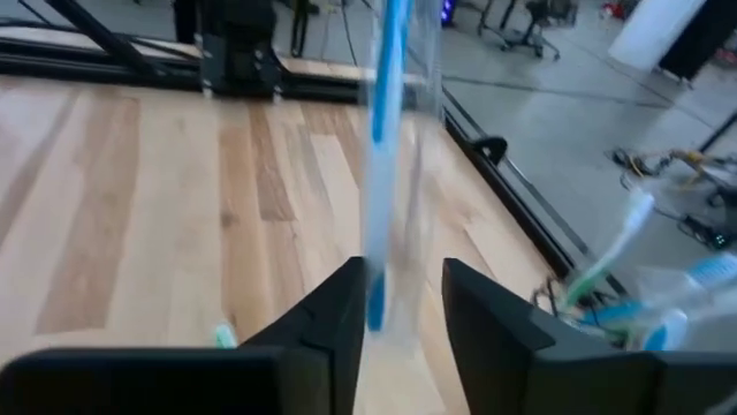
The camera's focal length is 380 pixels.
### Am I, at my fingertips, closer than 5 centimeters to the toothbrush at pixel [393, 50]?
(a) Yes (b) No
b

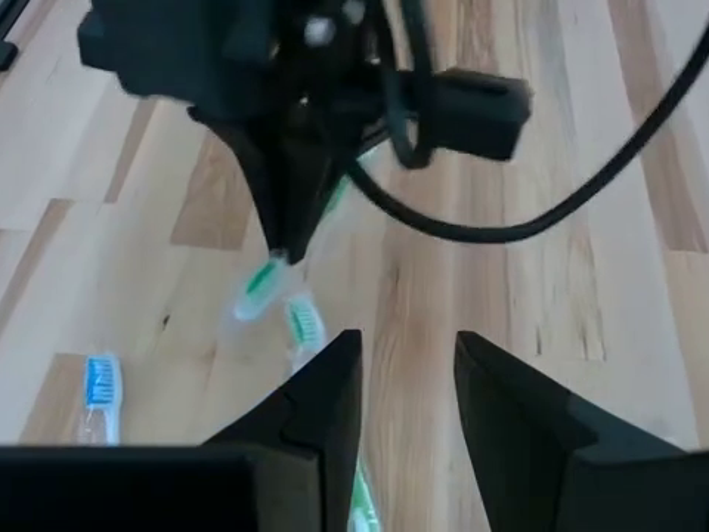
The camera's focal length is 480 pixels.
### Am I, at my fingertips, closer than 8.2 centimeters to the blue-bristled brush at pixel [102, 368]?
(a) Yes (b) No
b

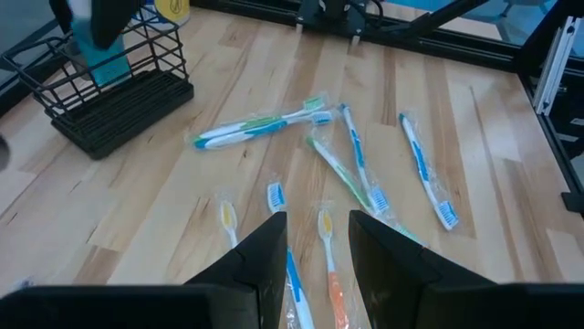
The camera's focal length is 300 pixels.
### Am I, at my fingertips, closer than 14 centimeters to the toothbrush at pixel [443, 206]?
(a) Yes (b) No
b

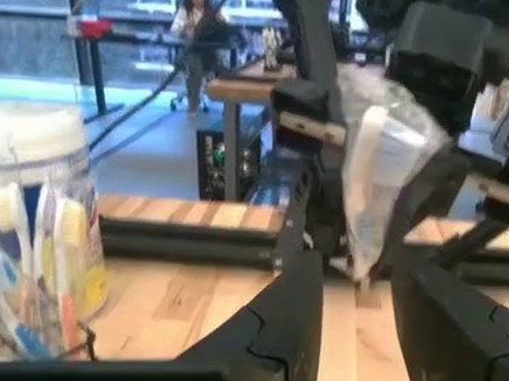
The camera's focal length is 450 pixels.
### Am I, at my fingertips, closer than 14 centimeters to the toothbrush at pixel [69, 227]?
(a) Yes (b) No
b

